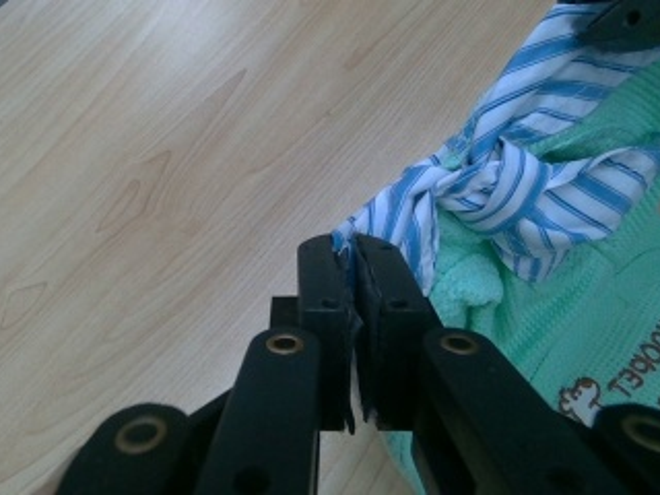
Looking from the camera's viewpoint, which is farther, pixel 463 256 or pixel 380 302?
pixel 463 256

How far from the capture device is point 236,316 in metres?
0.220

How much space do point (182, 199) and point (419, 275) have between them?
18.1 centimetres

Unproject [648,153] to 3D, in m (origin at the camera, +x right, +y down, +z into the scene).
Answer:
(0.073, -0.021, 0.107)

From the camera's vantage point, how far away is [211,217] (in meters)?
0.239

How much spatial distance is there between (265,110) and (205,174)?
2.11 inches

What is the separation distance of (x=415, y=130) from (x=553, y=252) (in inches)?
6.04

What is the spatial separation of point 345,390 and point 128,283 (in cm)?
18.2

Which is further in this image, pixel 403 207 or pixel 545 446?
pixel 403 207

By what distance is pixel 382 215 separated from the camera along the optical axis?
9.5 centimetres

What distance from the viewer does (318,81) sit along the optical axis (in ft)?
0.890

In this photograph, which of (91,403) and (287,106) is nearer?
(91,403)

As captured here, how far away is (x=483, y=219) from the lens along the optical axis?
105mm

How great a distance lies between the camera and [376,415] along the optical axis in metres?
0.080

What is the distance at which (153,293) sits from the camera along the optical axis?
224 millimetres

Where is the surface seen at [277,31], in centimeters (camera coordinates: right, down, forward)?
(-3.4, -13.9, 28.6)

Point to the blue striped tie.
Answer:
(489, 176)

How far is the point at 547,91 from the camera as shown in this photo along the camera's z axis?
4.18 inches
